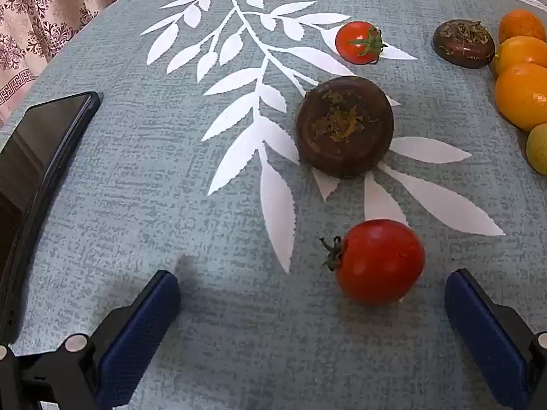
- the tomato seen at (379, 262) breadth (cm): 2.8
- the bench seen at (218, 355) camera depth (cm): 9.5
